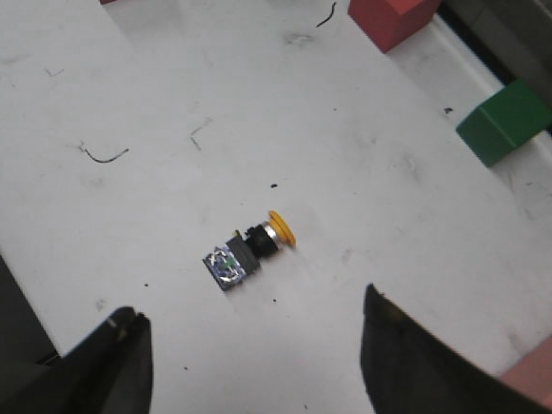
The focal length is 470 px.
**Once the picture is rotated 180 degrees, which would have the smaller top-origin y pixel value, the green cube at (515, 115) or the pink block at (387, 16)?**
the green cube

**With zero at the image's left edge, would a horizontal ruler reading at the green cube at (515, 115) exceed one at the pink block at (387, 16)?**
yes

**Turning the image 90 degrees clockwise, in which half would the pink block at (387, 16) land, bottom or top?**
bottom

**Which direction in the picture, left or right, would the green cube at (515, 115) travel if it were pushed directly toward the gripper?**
left

